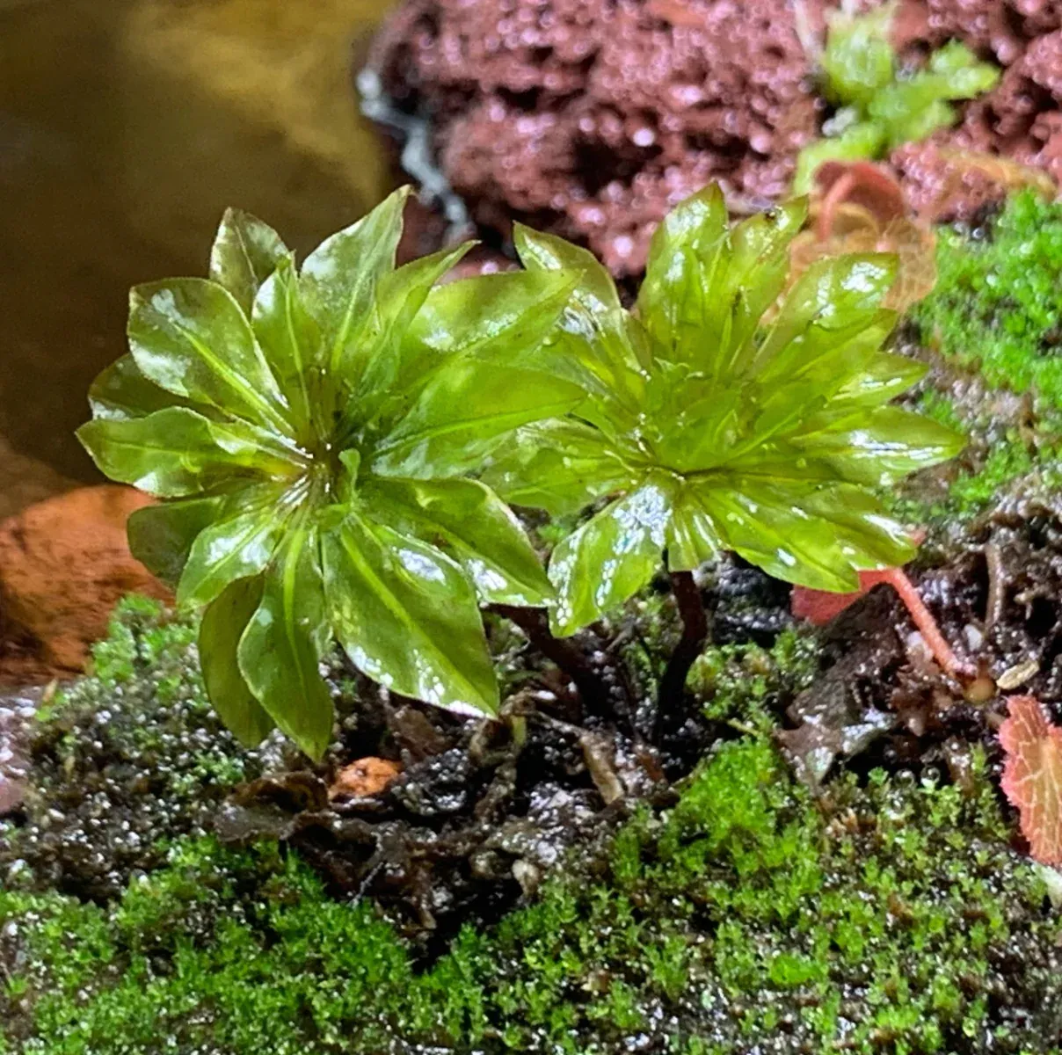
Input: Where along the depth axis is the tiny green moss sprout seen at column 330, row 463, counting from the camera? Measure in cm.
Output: 5.5 cm
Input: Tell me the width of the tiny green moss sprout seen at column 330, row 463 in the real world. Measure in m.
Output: 0.017 m
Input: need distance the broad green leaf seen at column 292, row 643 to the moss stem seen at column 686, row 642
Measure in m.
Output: 0.017 m
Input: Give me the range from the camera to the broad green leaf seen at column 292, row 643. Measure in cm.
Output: 5.3 cm
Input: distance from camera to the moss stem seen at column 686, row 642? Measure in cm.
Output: 6.3 cm
